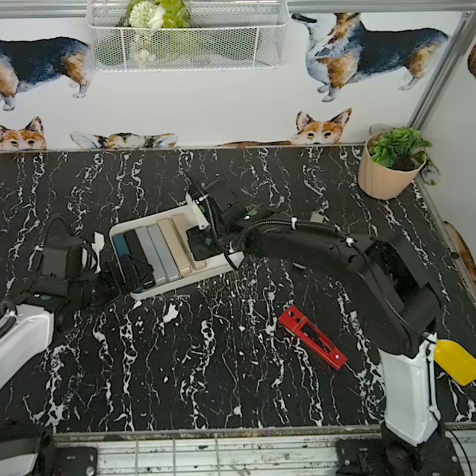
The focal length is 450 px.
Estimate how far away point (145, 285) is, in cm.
95.4
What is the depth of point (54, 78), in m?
1.098
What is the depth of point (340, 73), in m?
1.117
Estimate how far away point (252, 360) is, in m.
0.876
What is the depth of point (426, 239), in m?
1.056
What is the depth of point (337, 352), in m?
0.859
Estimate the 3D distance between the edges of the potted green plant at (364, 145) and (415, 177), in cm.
13.4
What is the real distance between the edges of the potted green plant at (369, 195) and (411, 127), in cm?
18.5
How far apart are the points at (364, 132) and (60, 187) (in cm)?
84.9
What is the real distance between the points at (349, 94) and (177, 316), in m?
0.709
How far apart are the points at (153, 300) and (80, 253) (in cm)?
28.1
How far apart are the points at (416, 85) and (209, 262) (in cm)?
69.5
